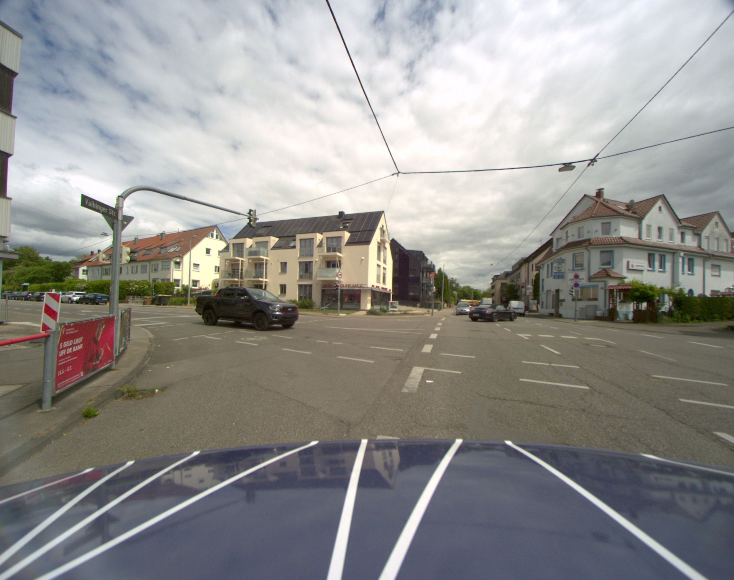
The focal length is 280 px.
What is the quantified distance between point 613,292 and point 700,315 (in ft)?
21.1

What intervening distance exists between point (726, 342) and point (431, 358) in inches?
614

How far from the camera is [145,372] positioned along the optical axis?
584 centimetres

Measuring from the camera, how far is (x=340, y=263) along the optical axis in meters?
36.6

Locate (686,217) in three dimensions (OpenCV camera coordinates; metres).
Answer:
(38.35, -8.65, 34.26)

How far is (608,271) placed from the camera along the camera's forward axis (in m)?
26.7

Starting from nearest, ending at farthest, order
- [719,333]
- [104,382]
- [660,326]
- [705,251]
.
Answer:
[104,382] → [719,333] → [660,326] → [705,251]

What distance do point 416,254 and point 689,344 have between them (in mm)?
38676

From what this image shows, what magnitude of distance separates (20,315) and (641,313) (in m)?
44.6

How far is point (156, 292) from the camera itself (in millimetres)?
36631

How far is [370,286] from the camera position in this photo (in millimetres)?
31546

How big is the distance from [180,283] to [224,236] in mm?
11539

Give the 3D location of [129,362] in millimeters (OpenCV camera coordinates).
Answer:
(-5495, 1673, 6345)

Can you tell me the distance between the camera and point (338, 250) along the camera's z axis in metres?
32.4

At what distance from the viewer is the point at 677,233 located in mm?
29859

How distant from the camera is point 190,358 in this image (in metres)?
7.14

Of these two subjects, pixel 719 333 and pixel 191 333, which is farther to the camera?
pixel 719 333

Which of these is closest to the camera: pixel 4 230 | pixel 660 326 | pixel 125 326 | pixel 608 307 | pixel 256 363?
pixel 256 363

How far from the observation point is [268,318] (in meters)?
11.2

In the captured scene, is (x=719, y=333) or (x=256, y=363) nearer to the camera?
(x=256, y=363)

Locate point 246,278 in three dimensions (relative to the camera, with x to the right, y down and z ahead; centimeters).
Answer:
(-1506, -138, 3463)

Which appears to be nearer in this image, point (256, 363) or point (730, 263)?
point (256, 363)

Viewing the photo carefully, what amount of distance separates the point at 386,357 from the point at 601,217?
1243 inches
